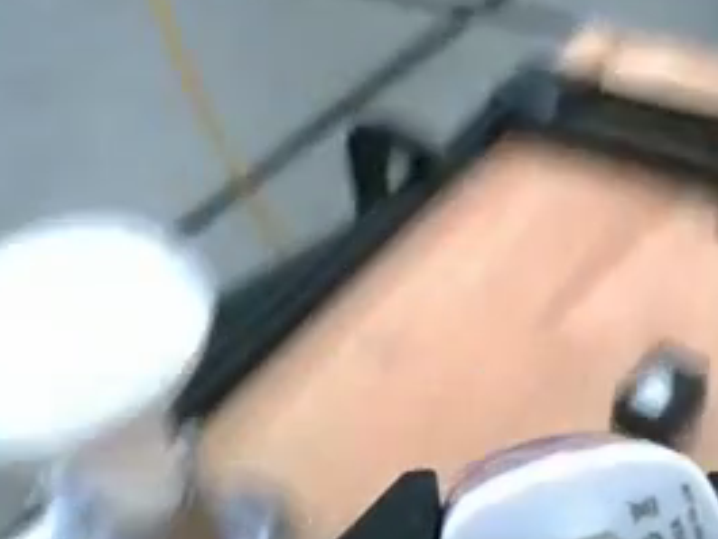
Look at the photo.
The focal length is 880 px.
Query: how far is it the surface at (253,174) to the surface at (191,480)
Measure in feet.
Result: 6.4 feet
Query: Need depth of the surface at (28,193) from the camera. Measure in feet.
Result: 7.5 feet
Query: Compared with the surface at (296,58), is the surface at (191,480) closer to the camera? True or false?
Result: True
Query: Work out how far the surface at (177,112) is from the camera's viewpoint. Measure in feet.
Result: 8.3 feet
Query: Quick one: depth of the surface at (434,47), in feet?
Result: 8.7 feet
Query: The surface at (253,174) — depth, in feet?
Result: 7.4 feet
